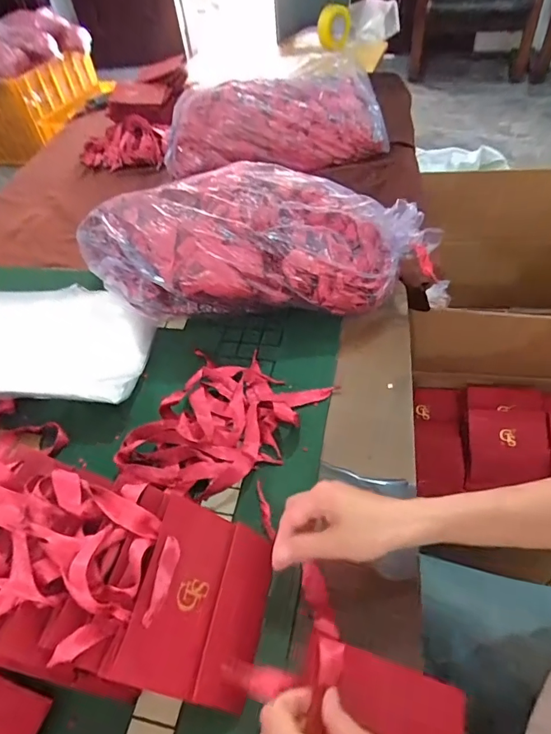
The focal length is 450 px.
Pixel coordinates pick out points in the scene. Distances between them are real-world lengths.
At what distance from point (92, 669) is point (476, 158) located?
1.801 m

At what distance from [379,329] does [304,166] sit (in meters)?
0.507

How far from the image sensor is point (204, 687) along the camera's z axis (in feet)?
1.149

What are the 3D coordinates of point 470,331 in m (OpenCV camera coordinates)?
(0.354, -0.065, 0.815)

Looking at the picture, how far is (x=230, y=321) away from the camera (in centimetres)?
66.0

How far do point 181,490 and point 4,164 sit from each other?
2572mm

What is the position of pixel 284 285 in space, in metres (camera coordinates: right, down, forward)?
(0.011, -0.105, 0.576)

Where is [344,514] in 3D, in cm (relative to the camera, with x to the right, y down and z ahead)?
(5.9, 12.7, 38.3)

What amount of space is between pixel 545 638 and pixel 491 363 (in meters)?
0.516

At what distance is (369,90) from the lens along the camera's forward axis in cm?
98.0

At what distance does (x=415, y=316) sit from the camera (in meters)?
0.787

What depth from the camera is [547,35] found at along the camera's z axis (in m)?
1.837

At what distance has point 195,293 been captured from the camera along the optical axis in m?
0.568

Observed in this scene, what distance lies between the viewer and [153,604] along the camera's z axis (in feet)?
1.129

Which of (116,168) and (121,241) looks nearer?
(121,241)

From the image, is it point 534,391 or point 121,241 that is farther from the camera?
point 534,391

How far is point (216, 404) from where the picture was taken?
1.838 feet

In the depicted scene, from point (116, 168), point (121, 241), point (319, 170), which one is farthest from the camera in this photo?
point (116, 168)

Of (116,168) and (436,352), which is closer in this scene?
(436,352)

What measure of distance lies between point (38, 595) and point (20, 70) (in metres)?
2.581

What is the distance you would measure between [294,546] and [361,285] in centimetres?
34.3

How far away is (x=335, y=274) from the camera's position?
571mm

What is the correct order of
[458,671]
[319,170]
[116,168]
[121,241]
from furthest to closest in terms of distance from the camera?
[116,168]
[319,170]
[121,241]
[458,671]
